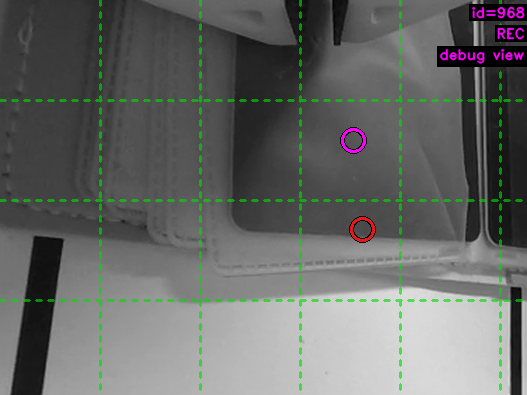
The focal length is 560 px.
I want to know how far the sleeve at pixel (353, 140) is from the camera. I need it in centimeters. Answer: ~10.2cm
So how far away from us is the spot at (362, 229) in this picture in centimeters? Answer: ~10.0cm
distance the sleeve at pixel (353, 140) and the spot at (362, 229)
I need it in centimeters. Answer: ~1.6cm
